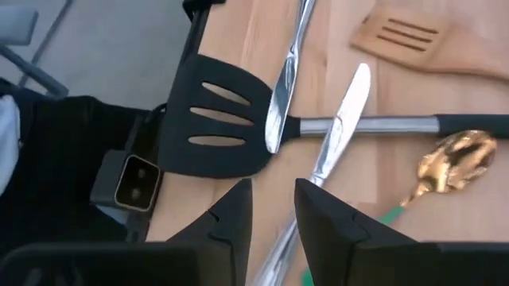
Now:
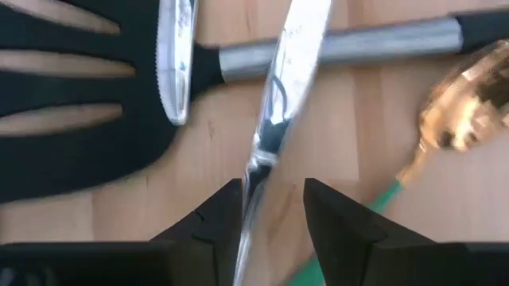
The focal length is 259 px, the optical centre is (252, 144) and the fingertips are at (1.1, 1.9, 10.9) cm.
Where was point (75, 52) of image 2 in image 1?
[228, 112]
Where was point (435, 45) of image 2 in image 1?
[424, 129]
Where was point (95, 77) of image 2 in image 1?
[236, 124]
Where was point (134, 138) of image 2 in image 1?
[247, 157]
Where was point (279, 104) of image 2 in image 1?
[330, 150]
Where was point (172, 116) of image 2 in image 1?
[269, 149]
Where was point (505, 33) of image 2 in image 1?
[466, 127]
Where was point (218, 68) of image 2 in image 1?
[298, 129]
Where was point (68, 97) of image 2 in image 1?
[222, 132]
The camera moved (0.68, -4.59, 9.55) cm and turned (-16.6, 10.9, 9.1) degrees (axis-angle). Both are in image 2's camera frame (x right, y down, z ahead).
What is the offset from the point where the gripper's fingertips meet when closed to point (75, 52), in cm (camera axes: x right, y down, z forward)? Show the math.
Match in image 1: (228, 112)
Lens distortion: small
Corrected for the turn = (228, 112) rotated by (16.6, -10.9, -9.1) degrees = (160, 37)
Shift in x = 160 - 75 = 85 px
Pixels from centre = 160 - 252 = -92 px
Depth = (focal length × move right - pixels from centre × move ahead) / shift = (259 × 0.68 - (-92) × 9.55) / 85 = (176.12 - (-878.6)) / 85 = 1054.72 / 85 = 12.4 cm
Right of the camera ≈ -8.6 cm
Down from the camera ≈ -4.5 cm
From the fingertips = (right, down, depth) - fingertips = (-8.6, -4.5, 12.4) - (1.1, 1.9, 10.9) = (-9.7, -6.4, 1.5) cm
Is that point where the fingertips would close? no
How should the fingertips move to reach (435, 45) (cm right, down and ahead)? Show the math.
Match in image 1: (424, 129)
Lens distortion: small
Corrected for the turn = (424, 129) rotated by (16.6, -10.9, -9.1) degrees = (359, 33)
Shift in x = 359 - 435 = -76 px
Pixels from centre = 359 - 252 = 107 px
Depth = (focal length × move right - pixels from centre × move ahead) / shift = (259 × 0.68 - 107 × 9.55) / (-76) = (176.12 - 1021.85) / (-76) = -845.73 / (-76) = 11.1 cm
Right of the camera ≈ 8.0 cm
Down from the camera ≈ -4.3 cm
From the fingertips = (right, down, depth) - fingertips = (8.0, -4.3, 11.1) - (1.1, 1.9, 10.9) = (6.9, -6.2, 0.2) cm
Is that point where the fingertips would close? no
